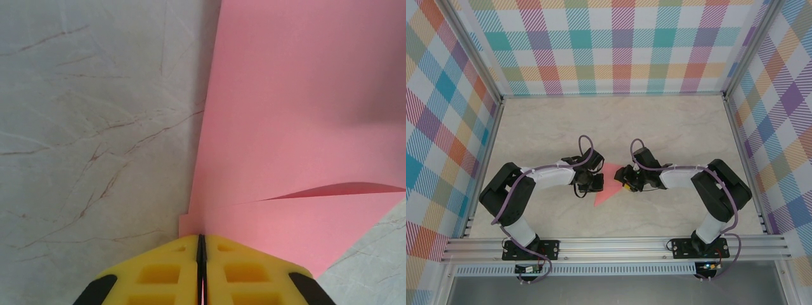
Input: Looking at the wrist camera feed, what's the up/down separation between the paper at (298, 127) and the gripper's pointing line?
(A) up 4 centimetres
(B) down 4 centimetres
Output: A
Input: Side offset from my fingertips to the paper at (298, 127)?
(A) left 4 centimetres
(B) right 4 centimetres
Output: B
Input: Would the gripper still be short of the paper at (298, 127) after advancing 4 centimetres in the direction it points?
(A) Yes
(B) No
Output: B
